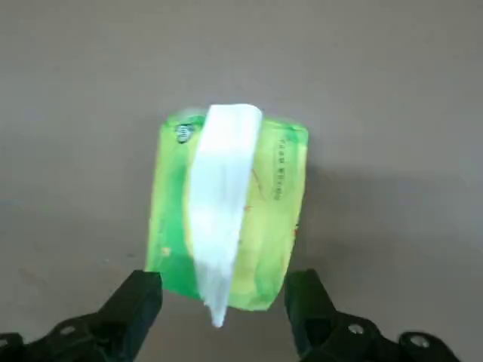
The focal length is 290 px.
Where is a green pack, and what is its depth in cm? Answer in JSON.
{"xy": [277, 180], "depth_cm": 19.3}
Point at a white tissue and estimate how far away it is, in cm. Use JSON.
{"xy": [227, 145], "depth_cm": 17.7}
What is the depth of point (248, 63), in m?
0.243
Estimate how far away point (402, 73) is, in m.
0.233
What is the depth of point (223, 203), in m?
0.178
